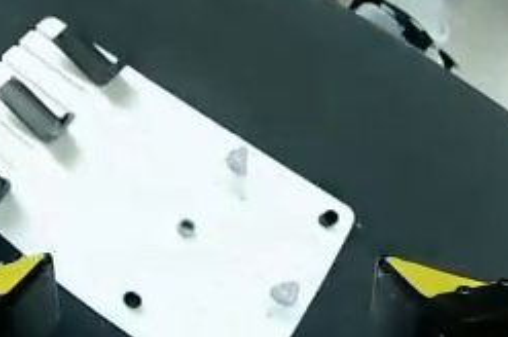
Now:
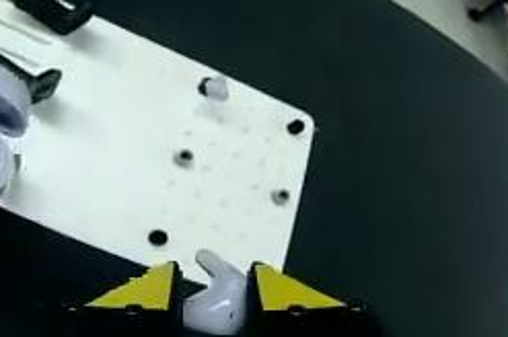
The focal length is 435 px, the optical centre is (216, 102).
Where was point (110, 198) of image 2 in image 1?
[100, 247]
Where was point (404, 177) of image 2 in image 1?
hidden
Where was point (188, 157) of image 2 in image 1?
[190, 227]
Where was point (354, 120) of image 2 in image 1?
[408, 221]
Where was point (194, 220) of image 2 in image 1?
[178, 294]
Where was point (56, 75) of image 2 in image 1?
[71, 117]
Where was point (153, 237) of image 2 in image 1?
[127, 297]
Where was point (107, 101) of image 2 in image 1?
[126, 155]
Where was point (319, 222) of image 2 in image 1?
[330, 330]
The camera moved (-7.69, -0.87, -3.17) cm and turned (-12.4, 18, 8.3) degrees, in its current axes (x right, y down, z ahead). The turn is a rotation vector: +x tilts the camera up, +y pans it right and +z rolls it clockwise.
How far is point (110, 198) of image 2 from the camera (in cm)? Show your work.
In image 1: (100, 247)
Lens distortion: too large to triangulate
Depth by eye ≈ 28.1 cm
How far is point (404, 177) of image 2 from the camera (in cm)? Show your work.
In image 1: hidden, so can't triangulate
Depth by eye ≈ 39.4 cm
